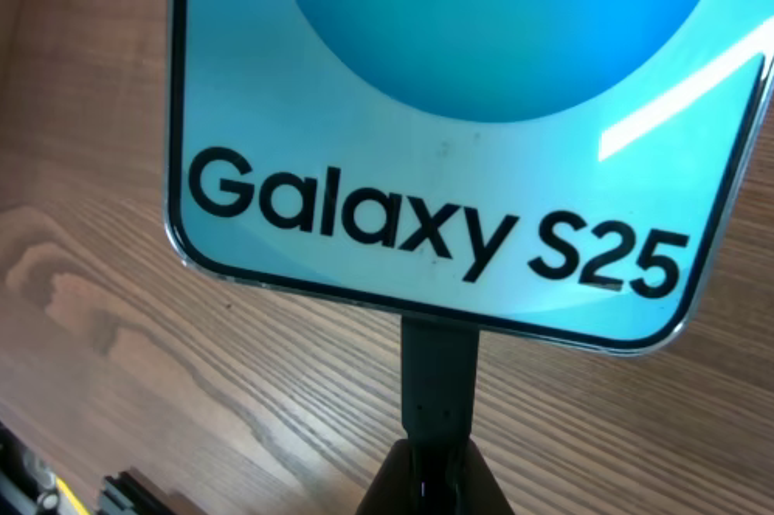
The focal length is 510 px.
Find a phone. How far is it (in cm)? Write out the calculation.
Pixel: (456, 160)
Endpoints: (168, 176), (742, 176)
Apparent size = 742 − 168 = 574 px
True size ≈ 7.0 cm
Depth = focal length × true size ÷ apparent size = 510 × 7.0 ÷ 574 = 6.2 cm
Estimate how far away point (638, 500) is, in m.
0.26
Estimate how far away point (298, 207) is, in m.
0.06
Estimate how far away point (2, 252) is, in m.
0.58
